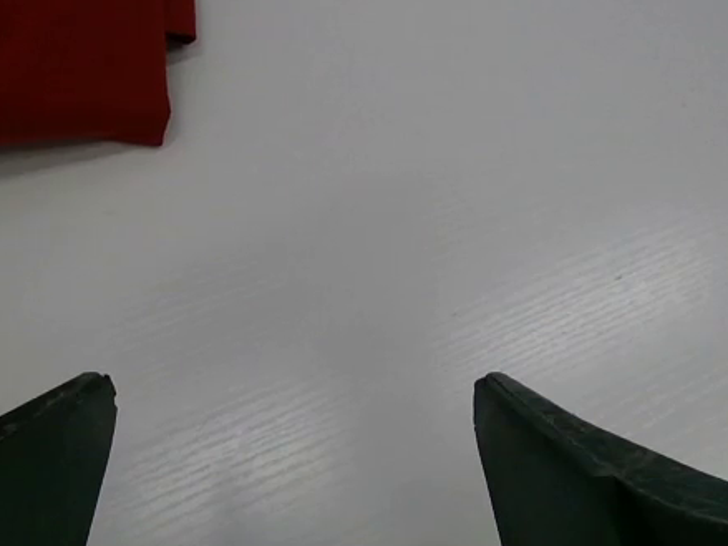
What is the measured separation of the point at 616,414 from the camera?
0.278 m

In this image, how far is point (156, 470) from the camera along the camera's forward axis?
0.253 metres

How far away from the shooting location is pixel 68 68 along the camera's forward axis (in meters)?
0.274

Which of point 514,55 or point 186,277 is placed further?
point 514,55

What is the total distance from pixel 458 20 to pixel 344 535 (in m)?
0.258

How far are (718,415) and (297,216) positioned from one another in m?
0.202

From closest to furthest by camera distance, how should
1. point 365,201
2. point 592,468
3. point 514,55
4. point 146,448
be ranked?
point 592,468 < point 146,448 < point 365,201 < point 514,55

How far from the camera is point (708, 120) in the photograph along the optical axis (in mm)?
336

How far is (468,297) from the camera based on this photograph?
0.291m

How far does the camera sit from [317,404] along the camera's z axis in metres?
0.269

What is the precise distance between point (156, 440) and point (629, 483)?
8.45 inches

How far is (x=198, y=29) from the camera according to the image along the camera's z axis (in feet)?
1.087

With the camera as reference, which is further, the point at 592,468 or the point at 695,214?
the point at 695,214

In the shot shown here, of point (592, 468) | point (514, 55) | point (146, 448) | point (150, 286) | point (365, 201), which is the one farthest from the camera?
point (514, 55)

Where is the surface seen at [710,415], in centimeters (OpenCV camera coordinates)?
(14.7, 6.1, 28.1)

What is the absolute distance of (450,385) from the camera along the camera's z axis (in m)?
0.277

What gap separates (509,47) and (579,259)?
0.388ft

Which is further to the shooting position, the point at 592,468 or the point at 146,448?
the point at 146,448

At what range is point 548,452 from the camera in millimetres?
105

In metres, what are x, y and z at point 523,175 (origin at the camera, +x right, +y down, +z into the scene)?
(0.075, -0.046, 0.316)

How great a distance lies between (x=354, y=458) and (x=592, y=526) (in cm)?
18.2

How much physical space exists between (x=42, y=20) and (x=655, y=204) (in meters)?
0.288

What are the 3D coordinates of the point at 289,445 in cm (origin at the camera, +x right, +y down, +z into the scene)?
(-3.1, 7.1, 26.1)
